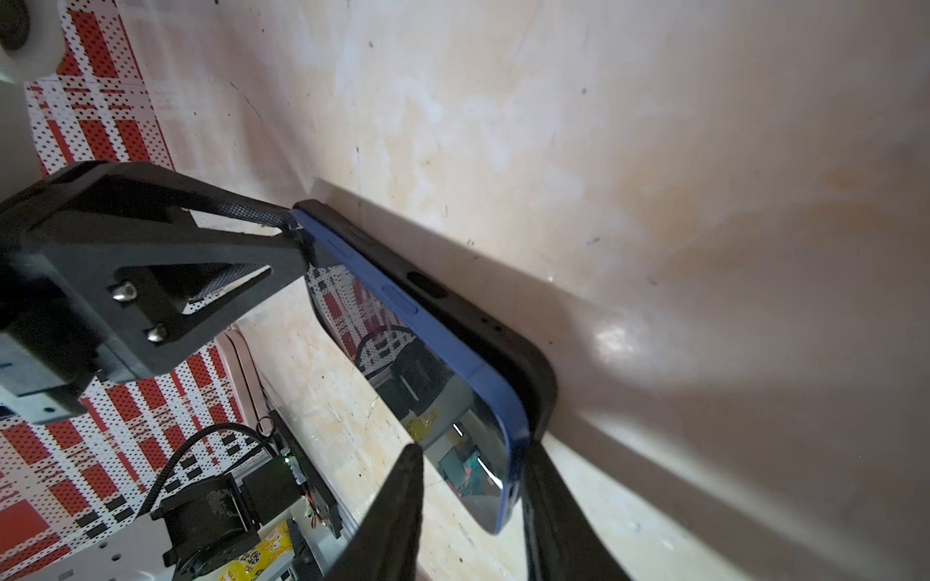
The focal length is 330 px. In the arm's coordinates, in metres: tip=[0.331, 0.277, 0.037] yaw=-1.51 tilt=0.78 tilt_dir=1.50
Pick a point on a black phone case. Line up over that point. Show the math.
Black phone case: pixel (538, 383)
Spot straight below the gripper: (483, 454)
Gap right in the picture ≈ 0.012 m
Gap up in the picture ≈ 0.025 m
Picture right, in the arm's axes = (cos(yaw), sin(yaw)) = (cos(-1.51), sin(-1.51)) = (0.061, -0.998)
Picture up, in the arm's axes = (-sin(yaw), cos(yaw)) = (0.998, 0.061)
Move = gap right × picture right + gap up × picture up = 0.012 × (0.061, -0.998) + 0.025 × (0.998, 0.061) = (0.026, -0.010) m
Goal = tip + move = (0.331, 0.277) + (0.026, -0.010) = (0.357, 0.267) m
Length of the move = √(0.026² + (-0.010)²) = 0.028 m
Lined up to begin with (within 0.02 m)? 0.028 ≥ 0.02, so no
